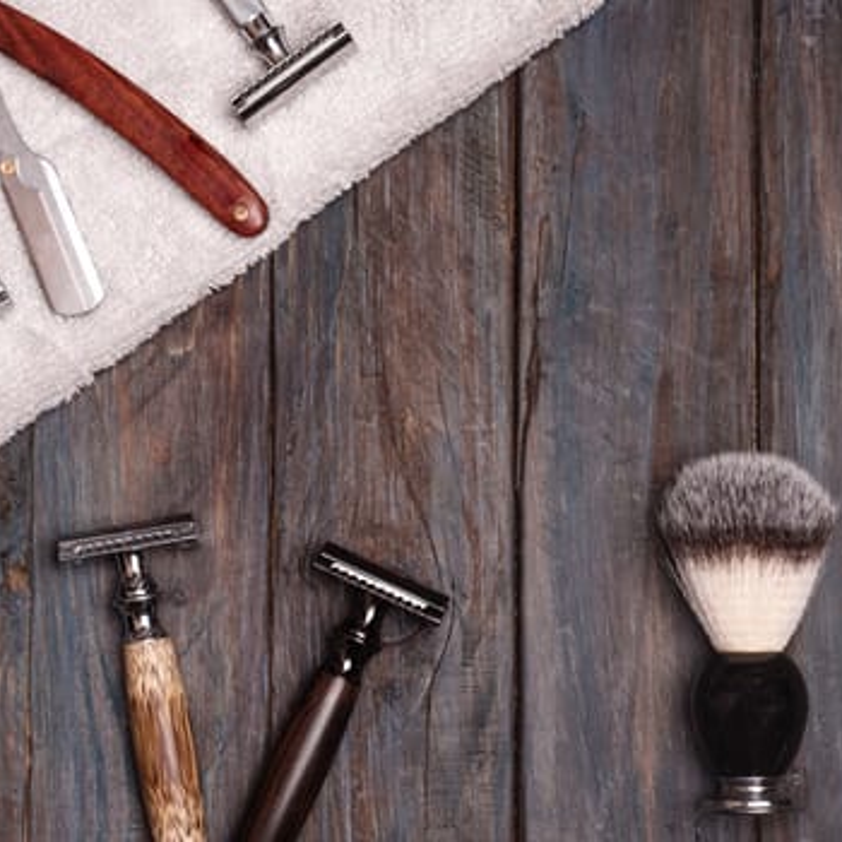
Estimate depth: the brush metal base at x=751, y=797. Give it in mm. 756 mm
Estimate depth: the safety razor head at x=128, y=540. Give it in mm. 761 mm
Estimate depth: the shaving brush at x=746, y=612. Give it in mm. 751 mm
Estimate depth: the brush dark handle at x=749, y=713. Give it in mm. 753 mm
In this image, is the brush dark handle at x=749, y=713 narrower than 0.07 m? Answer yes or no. Yes
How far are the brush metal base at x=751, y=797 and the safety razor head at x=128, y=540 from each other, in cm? 20.0 cm
